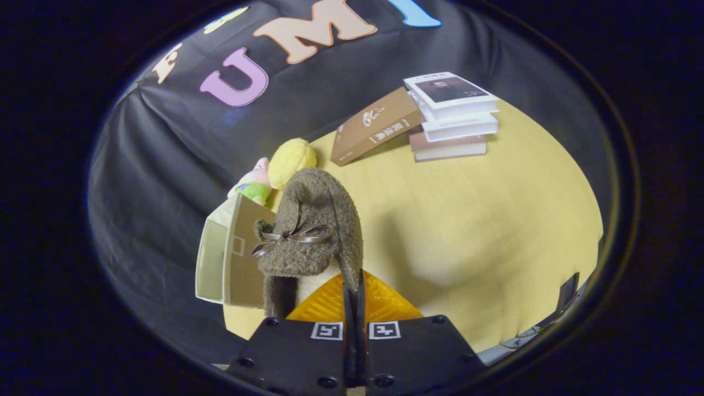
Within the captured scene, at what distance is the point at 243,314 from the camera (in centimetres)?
37.0

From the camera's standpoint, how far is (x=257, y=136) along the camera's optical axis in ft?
2.272

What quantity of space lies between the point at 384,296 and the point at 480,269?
23.0 cm

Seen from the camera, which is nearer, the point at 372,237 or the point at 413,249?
the point at 413,249

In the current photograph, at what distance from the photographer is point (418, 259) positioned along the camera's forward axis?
287mm

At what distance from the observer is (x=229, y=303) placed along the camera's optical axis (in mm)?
194

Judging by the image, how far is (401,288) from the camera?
0.904 feet

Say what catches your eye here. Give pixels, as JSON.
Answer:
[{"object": "fuzzy brown shoe", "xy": [310, 226]}]

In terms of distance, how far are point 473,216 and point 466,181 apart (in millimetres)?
82

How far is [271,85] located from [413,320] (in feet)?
2.695

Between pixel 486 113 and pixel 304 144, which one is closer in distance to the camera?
pixel 486 113

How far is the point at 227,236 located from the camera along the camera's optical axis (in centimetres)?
26.3

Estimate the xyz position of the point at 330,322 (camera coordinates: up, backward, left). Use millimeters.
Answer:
(-72, -76, 14)

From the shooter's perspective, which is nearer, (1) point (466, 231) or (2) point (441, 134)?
(1) point (466, 231)

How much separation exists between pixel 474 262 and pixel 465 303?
82 mm

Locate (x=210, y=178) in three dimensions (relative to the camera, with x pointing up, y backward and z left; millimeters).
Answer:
(169, -747, 810)

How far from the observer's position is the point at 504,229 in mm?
232

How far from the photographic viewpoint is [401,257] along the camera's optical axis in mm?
304
